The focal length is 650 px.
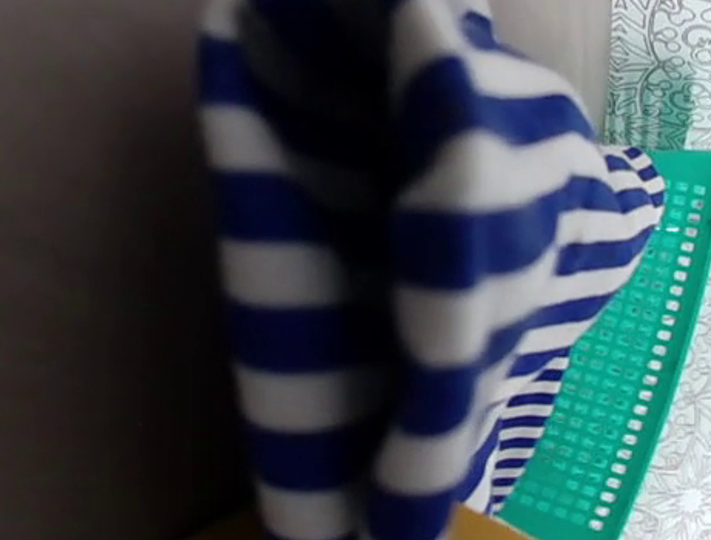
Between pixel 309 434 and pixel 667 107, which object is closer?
pixel 309 434

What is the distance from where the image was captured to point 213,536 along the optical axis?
0.242 ft

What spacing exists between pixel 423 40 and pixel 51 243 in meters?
0.031

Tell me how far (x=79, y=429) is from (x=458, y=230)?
0.128 feet

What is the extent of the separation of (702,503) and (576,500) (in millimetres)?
301

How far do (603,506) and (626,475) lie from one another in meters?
0.027

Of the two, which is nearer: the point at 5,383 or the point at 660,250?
the point at 5,383

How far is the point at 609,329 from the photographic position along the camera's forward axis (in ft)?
1.429

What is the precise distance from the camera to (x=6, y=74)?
0.121ft

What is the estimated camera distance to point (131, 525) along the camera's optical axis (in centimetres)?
6.7

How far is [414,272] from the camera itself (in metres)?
0.041

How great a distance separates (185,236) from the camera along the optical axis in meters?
0.062

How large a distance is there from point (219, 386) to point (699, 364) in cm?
68.1

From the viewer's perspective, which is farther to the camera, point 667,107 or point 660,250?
point 667,107

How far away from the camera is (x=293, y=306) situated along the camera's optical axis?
0.044 m

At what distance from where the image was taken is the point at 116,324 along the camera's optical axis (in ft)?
0.183

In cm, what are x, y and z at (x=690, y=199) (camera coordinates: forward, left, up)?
(42.5, -24.5, 4.6)

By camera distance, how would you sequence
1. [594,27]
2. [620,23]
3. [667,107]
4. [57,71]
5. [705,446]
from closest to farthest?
1. [57,71]
2. [594,27]
3. [620,23]
4. [667,107]
5. [705,446]

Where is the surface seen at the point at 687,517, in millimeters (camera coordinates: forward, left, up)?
(595, -362, -278)

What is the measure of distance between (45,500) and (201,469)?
0.091 ft

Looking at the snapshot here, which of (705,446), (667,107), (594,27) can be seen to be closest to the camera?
(594,27)

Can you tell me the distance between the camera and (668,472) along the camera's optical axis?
0.612 m

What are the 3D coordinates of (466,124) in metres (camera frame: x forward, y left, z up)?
(0.040, -0.007, 0.009)
